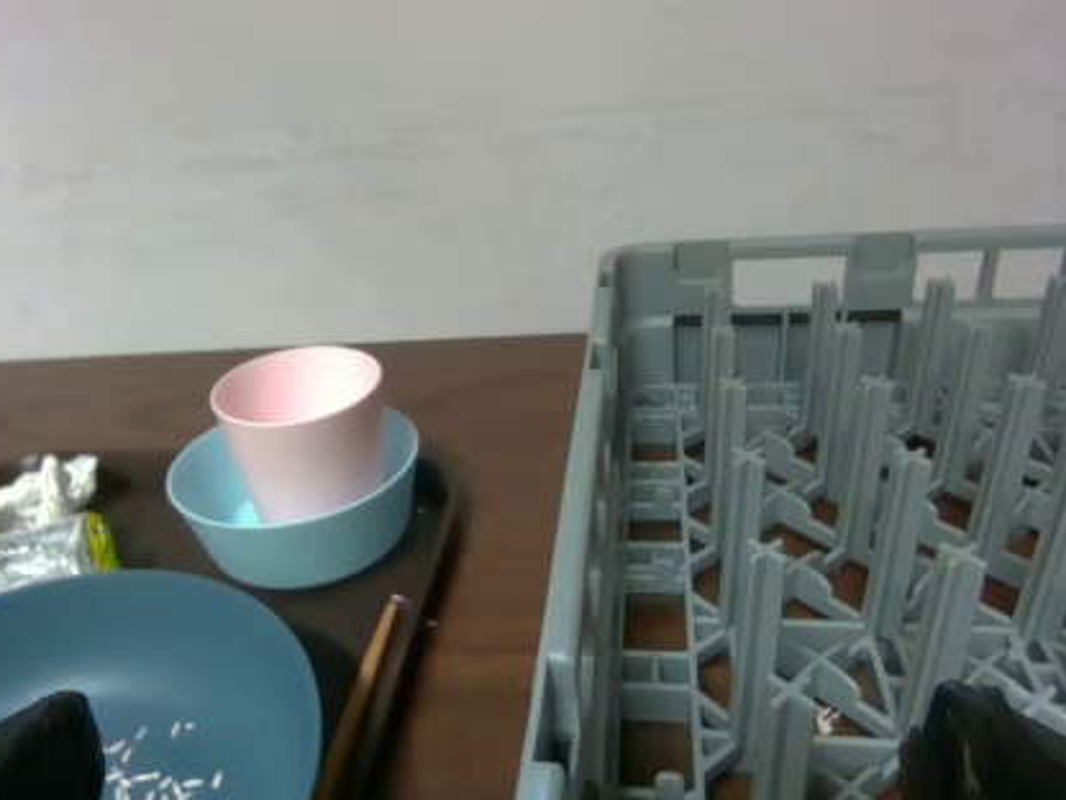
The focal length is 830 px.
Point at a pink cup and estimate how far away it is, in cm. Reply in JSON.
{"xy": [313, 385], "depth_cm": 39.1}
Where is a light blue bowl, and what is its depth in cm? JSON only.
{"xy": [308, 552], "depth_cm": 36.1}
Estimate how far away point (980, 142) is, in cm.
52.4
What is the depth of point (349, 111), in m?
0.553
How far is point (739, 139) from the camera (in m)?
0.537
